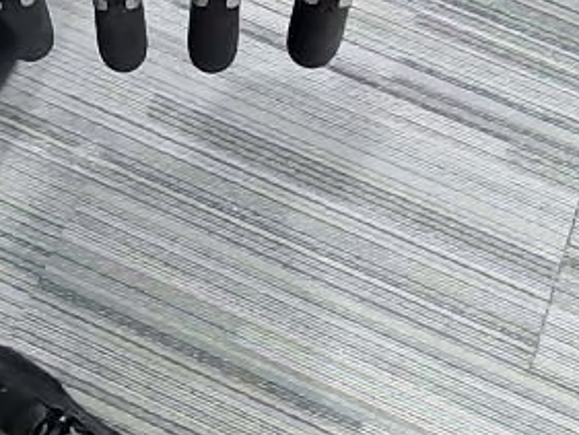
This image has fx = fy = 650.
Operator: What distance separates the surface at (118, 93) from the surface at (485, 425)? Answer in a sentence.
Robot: Measured in 3D, the distance from the surface at (118, 93) to the surface at (485, 425) is 0.456m.
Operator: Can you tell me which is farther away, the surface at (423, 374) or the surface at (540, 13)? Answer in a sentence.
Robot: Of the surface at (423, 374) and the surface at (540, 13), the camera is farther from the surface at (540, 13).
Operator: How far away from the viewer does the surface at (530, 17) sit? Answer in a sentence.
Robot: Looking through the camera, the surface at (530, 17) is about 0.724m away.
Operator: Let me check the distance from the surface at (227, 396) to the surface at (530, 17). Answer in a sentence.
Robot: The straight-line distance between the surface at (227, 396) and the surface at (530, 17) is 0.492m.
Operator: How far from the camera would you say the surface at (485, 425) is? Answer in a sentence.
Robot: From where the picture was taken, the surface at (485, 425) is about 0.632m away.
